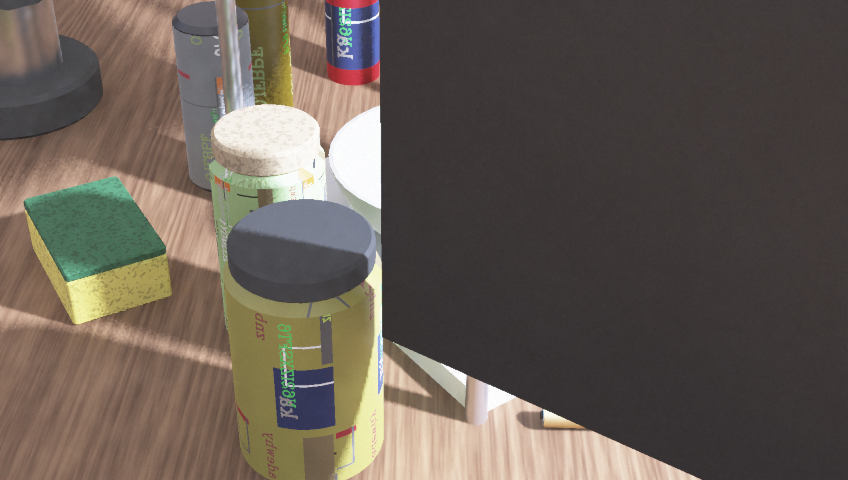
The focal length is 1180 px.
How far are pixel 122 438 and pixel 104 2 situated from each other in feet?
2.081

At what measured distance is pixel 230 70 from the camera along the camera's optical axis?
0.799m

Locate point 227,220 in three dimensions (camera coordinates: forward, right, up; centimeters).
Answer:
(67.6, -11.3, 1.1)

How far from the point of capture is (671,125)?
43.7 centimetres

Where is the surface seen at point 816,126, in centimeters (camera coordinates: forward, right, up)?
(40.5, 13.5, 3.9)

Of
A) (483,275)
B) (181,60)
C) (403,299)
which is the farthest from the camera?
(181,60)

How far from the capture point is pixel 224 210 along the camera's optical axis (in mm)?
674

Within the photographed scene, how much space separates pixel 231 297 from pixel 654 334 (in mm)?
211

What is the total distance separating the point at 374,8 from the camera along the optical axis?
100.3cm

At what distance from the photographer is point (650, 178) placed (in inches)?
17.85

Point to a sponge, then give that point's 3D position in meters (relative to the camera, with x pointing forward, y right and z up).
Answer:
(98, 249), at (0.749, -0.207, -0.006)

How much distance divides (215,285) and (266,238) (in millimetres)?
213

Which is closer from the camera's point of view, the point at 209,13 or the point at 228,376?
the point at 228,376

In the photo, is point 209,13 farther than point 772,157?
Yes

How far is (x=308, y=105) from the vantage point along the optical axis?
3.280 ft

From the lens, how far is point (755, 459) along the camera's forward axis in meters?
0.489

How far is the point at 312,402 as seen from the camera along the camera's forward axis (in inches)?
23.44

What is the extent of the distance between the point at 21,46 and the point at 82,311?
292mm
